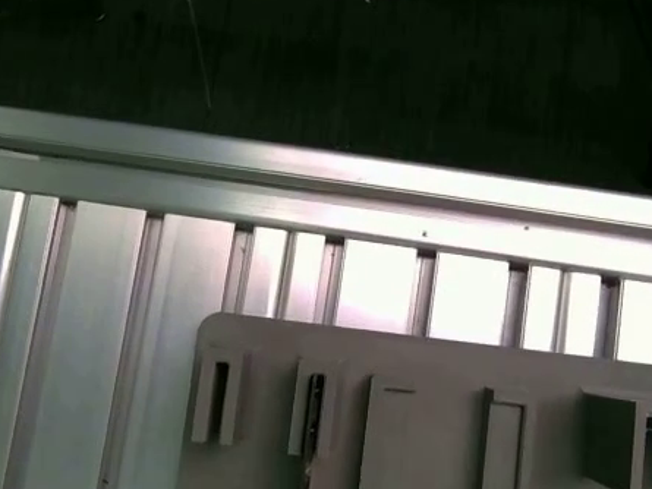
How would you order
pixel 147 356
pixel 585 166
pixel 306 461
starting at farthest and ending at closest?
1. pixel 585 166
2. pixel 147 356
3. pixel 306 461

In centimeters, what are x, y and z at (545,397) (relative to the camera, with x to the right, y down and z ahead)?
(9.0, 6.3, 23.3)

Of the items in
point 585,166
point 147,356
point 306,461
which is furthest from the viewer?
point 585,166

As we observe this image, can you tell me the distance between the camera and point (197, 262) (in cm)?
24.9

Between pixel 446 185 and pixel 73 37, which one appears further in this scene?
pixel 73 37

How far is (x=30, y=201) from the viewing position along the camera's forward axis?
25.4 centimetres

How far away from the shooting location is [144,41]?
115.2 cm

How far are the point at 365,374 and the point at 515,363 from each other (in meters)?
0.062

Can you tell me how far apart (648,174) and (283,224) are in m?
1.056

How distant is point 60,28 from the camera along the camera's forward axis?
3.796 ft

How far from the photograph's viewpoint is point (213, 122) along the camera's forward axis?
1124mm

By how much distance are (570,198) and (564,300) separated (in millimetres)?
44

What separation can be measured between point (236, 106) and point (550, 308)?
96.8 cm

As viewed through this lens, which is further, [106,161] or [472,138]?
[472,138]

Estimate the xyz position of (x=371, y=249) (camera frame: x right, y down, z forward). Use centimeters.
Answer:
(1.9, 0.3, 25.0)

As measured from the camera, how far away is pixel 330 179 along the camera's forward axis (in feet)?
0.829

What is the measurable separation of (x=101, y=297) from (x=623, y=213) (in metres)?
0.227

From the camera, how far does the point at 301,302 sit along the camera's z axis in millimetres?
246

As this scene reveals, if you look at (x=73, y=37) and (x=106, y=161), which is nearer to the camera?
(x=106, y=161)

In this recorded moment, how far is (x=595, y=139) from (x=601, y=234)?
3.150 feet

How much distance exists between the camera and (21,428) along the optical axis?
9.34 inches

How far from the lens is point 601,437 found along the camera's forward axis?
21.6 centimetres

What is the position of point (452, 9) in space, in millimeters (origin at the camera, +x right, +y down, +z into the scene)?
(245, -455, 1162)
